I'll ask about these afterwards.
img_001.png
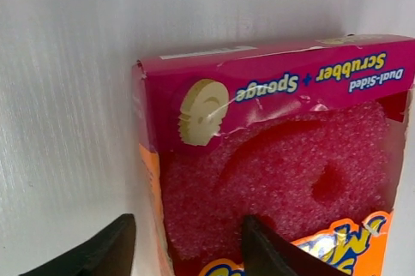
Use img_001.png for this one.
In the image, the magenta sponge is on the right.
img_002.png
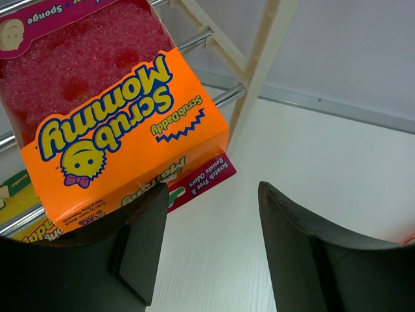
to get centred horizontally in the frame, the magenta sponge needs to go right.
